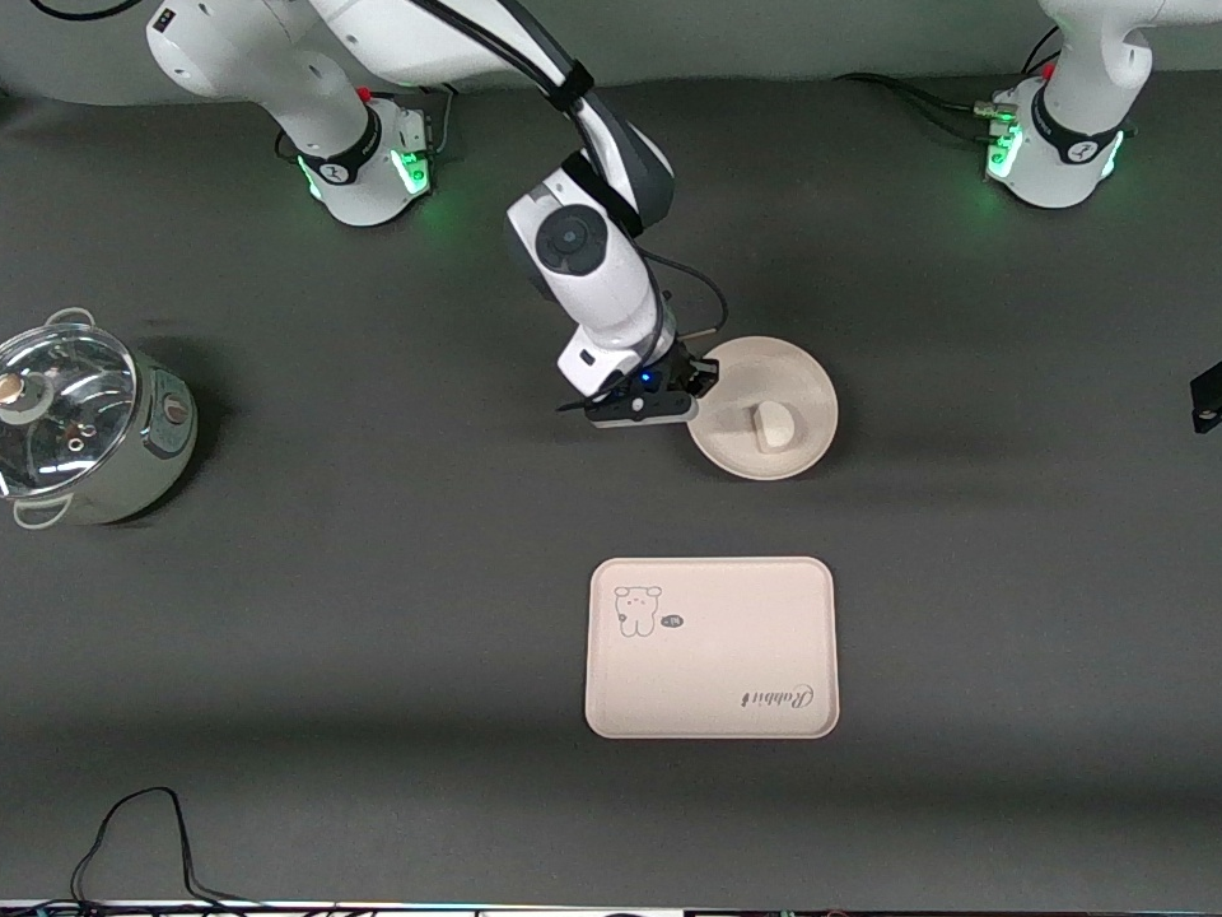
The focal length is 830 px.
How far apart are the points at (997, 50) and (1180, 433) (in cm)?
66.2
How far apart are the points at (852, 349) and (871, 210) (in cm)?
23.5
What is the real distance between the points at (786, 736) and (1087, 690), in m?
0.362
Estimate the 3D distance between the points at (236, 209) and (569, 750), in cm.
97.7
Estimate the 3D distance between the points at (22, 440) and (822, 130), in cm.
121.5
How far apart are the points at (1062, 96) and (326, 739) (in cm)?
123.0
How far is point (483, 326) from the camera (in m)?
1.198
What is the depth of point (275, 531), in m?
1.106
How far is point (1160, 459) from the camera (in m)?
1.083
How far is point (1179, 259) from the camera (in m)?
1.189
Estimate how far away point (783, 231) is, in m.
1.226
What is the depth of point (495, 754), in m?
0.995
